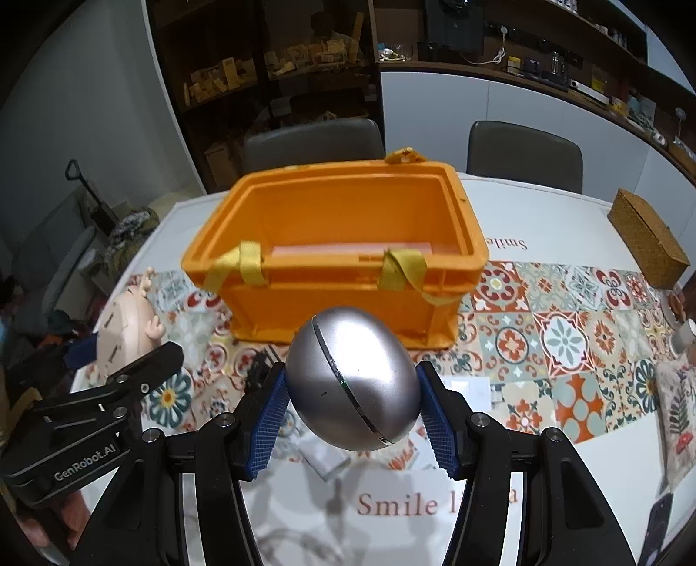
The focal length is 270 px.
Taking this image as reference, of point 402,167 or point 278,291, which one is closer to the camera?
point 278,291

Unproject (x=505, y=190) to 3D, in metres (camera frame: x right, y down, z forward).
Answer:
(0.356, -0.252, 0.511)

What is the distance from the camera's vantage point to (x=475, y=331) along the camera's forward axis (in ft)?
1.034

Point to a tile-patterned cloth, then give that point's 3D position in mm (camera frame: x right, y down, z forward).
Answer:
(561, 340), at (291, 56, 286)

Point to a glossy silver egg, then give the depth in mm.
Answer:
(353, 379), 93 mm

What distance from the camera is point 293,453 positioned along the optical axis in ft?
0.822

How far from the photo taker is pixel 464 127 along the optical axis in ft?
2.543

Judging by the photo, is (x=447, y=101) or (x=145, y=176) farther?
(x=145, y=176)

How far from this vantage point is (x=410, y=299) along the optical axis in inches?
9.65

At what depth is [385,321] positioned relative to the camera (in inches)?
11.40

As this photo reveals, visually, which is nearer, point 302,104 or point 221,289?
point 221,289

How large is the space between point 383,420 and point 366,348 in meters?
0.028

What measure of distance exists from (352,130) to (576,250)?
579 millimetres

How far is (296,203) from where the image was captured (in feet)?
1.177

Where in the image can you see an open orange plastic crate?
(348,300)

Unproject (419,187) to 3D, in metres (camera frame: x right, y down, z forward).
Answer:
(0.088, -0.147, 0.321)

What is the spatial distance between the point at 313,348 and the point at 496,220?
0.483 m

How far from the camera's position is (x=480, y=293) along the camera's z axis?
0.350m

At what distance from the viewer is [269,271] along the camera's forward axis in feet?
0.728

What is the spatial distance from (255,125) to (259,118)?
31.7 centimetres
